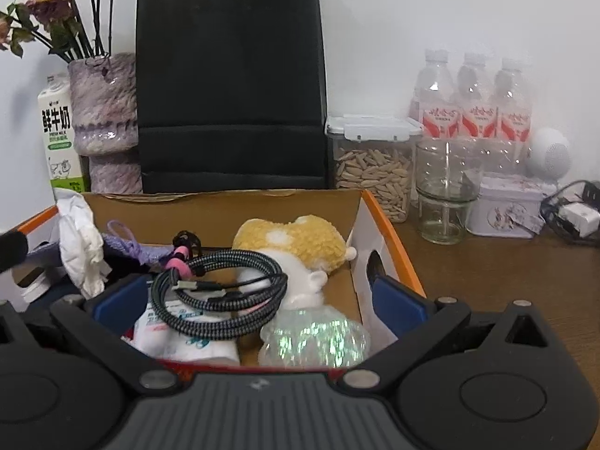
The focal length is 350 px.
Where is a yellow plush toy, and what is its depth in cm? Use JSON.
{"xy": [311, 238], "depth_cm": 29.5}
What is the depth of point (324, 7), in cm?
45.7
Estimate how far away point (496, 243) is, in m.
0.35
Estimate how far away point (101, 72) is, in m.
0.45
